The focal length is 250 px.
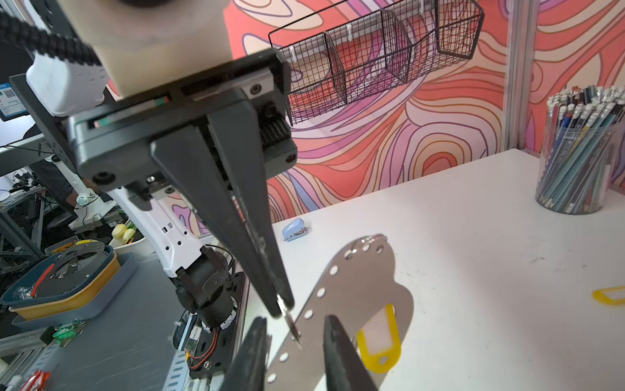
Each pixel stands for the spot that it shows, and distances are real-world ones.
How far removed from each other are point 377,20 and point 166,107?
58.2 cm

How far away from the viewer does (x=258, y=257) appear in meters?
0.095

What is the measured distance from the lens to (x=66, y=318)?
571 millimetres

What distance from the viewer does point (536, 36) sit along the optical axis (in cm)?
59.2

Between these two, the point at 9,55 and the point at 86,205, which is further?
the point at 86,205

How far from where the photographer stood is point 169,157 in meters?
0.093

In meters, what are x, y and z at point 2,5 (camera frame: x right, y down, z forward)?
(-0.638, -0.368, 0.449)

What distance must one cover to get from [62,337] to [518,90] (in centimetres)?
120.9

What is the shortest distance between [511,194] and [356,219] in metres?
0.317

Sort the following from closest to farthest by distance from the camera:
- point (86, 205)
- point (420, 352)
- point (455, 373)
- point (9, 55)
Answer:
point (455, 373)
point (420, 352)
point (9, 55)
point (86, 205)

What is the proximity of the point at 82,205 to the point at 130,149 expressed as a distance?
4.535 feet

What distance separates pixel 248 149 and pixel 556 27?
2.476ft

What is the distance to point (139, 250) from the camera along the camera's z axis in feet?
2.340

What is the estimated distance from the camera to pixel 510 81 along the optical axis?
25.66 inches

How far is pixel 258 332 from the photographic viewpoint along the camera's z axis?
8.3 cm

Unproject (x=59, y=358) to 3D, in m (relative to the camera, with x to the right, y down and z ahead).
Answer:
(-0.545, 0.328, 0.507)

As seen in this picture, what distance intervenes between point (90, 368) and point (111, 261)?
253 millimetres

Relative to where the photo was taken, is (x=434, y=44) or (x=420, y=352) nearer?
(x=420, y=352)

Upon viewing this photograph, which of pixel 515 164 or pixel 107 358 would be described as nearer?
pixel 107 358

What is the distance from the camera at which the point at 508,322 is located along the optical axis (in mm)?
368

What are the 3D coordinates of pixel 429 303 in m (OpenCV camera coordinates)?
(0.178, 0.156, 0.414)

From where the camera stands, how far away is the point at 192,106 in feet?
0.329

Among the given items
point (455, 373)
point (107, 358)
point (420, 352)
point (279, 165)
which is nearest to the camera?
point (279, 165)
